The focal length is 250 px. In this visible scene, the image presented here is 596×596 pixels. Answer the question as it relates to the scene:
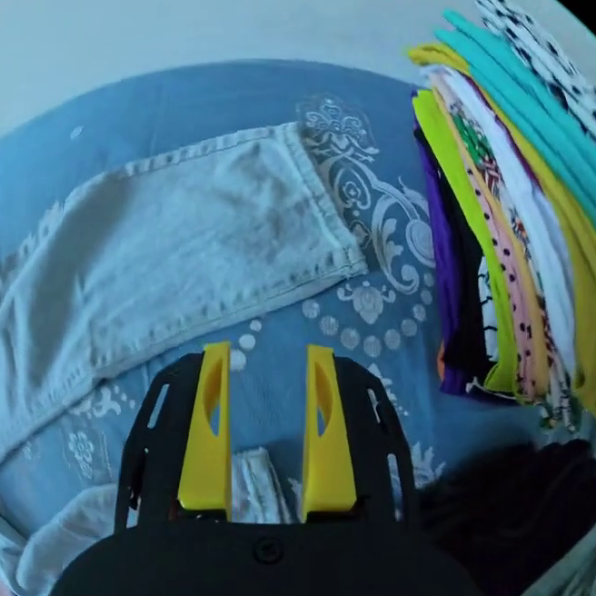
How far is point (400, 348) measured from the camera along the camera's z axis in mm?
237

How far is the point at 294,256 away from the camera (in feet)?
0.770

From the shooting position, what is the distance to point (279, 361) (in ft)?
0.698

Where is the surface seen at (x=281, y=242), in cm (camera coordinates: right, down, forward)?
(-1.5, -5.2, 23.5)

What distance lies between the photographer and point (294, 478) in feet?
0.623

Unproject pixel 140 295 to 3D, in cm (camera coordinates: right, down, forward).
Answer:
(-14.1, -0.7, 20.4)

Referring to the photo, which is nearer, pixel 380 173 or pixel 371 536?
pixel 371 536

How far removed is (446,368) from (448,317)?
1.87 inches

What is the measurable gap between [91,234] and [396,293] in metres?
0.315

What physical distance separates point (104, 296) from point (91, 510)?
0.225 metres

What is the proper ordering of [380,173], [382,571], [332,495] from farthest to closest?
1. [380,173]
2. [332,495]
3. [382,571]

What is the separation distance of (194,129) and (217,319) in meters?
0.220

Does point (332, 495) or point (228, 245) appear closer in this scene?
point (332, 495)

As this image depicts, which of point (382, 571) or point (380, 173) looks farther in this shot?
point (380, 173)

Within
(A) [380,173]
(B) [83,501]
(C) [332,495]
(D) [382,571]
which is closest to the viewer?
(D) [382,571]

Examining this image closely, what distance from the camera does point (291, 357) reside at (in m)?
0.215

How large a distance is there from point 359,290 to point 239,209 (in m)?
0.136

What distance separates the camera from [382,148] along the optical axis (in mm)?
290

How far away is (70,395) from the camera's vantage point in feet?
0.562

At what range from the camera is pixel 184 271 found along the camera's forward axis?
21.5 cm

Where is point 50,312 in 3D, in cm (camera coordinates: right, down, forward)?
(-25.1, 0.0, 18.3)

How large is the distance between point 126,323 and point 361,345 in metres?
0.216

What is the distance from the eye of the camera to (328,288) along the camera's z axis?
23.7 cm
